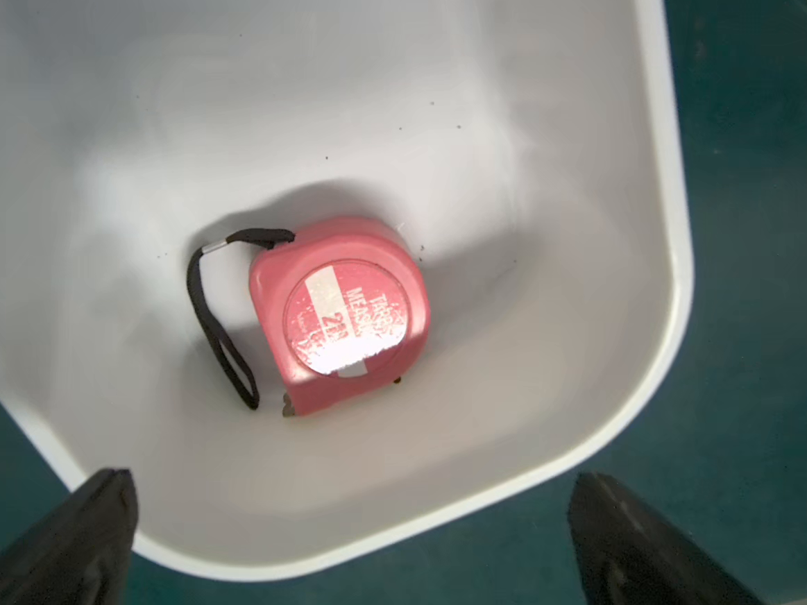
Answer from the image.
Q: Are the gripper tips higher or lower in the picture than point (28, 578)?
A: higher
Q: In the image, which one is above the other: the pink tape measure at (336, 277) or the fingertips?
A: the pink tape measure at (336, 277)
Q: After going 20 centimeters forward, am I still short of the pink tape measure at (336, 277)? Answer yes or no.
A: no
